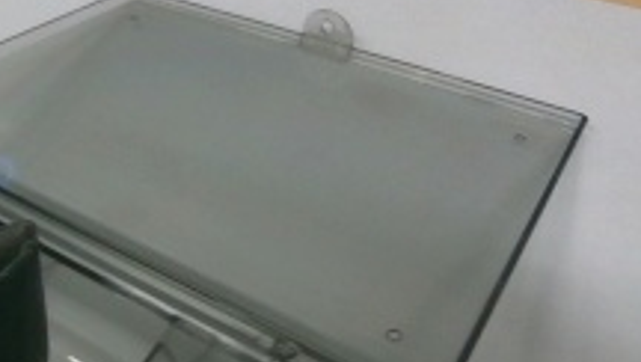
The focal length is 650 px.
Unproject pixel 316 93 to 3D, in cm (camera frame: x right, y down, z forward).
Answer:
(-0.2, -3.0, 22.3)

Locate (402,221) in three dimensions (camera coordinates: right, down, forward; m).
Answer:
(0.023, 0.012, 0.187)

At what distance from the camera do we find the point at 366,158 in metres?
0.203

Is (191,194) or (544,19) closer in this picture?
(191,194)

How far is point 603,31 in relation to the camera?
0.754 feet

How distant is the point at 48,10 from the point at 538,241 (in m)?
0.216

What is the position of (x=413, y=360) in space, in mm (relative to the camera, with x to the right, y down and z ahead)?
(23, 45, 161)

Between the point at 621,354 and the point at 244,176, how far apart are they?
0.115m

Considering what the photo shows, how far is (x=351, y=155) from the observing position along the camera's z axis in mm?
204

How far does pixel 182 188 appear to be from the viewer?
20.2 cm

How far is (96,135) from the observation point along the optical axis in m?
0.220

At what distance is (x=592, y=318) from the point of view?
6.46 inches

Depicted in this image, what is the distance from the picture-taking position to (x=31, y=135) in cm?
22.4

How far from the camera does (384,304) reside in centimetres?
17.1

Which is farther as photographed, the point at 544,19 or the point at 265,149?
the point at 544,19

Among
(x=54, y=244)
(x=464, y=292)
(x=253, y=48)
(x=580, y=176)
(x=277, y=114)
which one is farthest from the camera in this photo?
(x=253, y=48)

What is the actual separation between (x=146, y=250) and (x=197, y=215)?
1.9 centimetres

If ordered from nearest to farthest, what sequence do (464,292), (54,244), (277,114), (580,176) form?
(54,244)
(464,292)
(580,176)
(277,114)

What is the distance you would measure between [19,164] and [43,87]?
0.124 feet

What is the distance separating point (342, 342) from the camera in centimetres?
16.5

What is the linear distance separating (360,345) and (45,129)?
0.452 feet

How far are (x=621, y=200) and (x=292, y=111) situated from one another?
0.104 metres

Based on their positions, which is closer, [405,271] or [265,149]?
[405,271]
